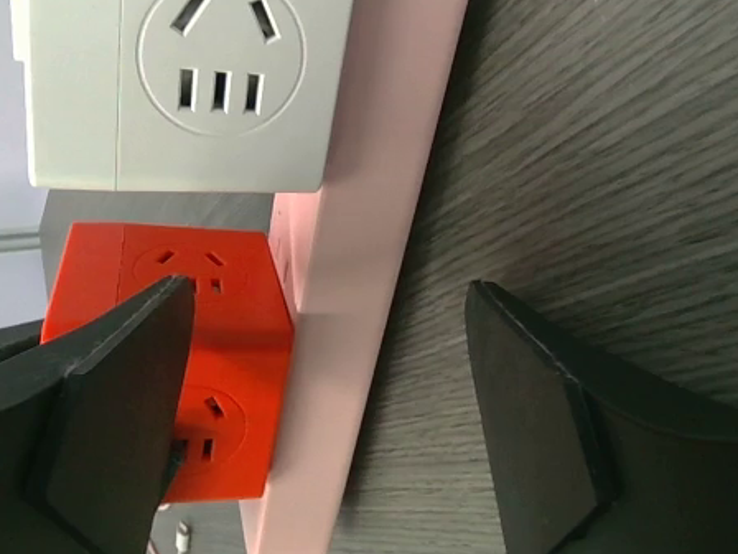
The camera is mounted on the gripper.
Looking at the image, the pink socket strip is positioned relative to the white cube adapter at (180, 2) in this vertical direction: down.
To line up with the white cube adapter, the gripper should sidestep left.
Which way the white cube adapter moves to reach the pink socket strip, left or right in the image: right.
